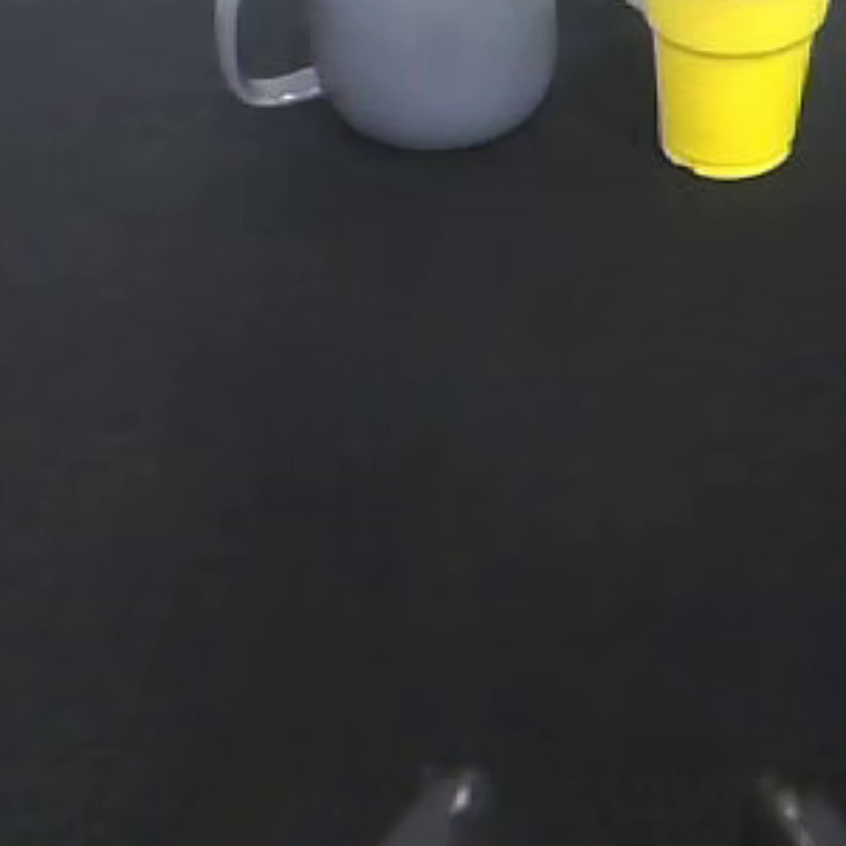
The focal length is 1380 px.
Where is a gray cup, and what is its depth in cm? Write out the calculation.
Pixel: (430, 4)
Edge pixels: (218, 12), (554, 12)
Span in pixels = 554 - 218 = 336 px
Physical span ~ 11.3 cm
Depth = focal length * physical span / span in pixels = 1380 * 11.3 / 336 = 46.4 cm
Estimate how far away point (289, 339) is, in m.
0.427
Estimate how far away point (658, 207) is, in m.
0.469
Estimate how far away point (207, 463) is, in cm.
39.1
